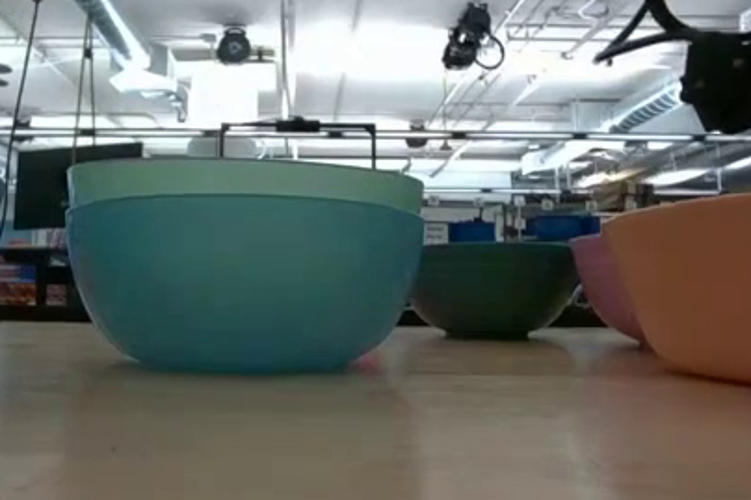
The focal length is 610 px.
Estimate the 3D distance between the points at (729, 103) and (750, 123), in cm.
4.6
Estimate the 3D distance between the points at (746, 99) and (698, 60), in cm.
3.1
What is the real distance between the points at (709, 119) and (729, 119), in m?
0.019
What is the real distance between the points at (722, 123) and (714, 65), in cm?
4.7
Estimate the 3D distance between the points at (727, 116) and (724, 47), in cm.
3.7
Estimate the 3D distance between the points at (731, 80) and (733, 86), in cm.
0.3
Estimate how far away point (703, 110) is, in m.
0.322
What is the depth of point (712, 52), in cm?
30.1
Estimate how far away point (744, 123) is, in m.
0.344
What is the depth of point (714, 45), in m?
0.300
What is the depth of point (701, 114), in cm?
32.4
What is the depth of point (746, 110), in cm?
32.0
